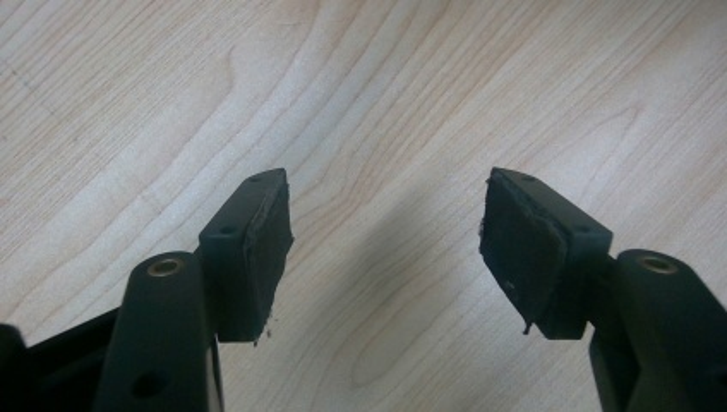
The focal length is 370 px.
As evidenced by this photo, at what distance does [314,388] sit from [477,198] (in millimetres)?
95

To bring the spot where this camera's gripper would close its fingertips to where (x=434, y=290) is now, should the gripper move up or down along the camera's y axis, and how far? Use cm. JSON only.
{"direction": "down", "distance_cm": 3.7}

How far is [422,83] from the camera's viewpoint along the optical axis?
0.149 m

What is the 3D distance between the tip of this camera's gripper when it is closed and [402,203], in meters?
0.039

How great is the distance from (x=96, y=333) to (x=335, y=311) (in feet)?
0.278

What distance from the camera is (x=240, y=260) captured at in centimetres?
7.6

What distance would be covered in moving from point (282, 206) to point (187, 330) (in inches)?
1.90

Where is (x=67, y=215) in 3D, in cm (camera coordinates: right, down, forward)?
(-12.0, 0.4, 14.9)

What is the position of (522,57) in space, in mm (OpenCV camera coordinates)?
(64, -60, 149)

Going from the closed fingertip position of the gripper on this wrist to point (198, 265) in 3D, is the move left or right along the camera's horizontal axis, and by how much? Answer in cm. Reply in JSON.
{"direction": "left", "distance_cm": 3.8}

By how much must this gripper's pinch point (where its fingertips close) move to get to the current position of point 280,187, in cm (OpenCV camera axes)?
(-2.7, 0.0, -0.6)

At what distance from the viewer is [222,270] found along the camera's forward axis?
3.02 inches

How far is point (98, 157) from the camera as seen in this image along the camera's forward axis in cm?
15.1

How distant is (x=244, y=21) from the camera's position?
15.5 centimetres

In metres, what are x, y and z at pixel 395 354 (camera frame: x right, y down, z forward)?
(0.012, 0.055, 0.139)

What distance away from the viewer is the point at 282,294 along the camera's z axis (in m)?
0.143

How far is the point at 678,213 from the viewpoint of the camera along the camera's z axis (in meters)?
0.141

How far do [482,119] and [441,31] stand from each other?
0.131 feet

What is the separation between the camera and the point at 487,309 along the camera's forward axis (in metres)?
0.140

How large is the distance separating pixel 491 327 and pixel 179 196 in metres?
0.131

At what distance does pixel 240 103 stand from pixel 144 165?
0.152ft

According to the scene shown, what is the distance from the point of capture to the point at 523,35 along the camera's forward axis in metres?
0.150
